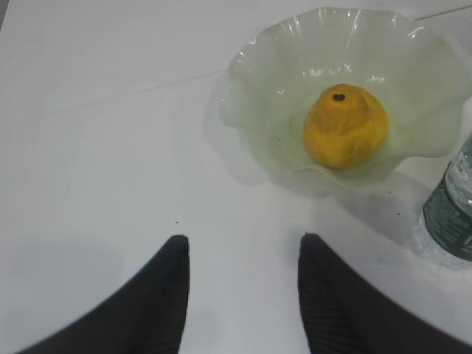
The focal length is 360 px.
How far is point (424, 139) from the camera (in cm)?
32.2
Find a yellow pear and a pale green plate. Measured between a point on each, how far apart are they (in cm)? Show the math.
Yellow pear: pixel (346, 125), depth ≈ 29.4 cm
Pale green plate: pixel (251, 74), depth ≈ 37.8 cm
Gap in the image plane ≈ 9.7 cm
Depth gap = 37.8 - 29.4 = 8.4 cm
Straight-line distance = √(gap in the image plane² + depth gap²) = √(9.7² + 8.4²) = 12.8 cm
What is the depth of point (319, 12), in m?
0.391
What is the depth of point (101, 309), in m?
0.077
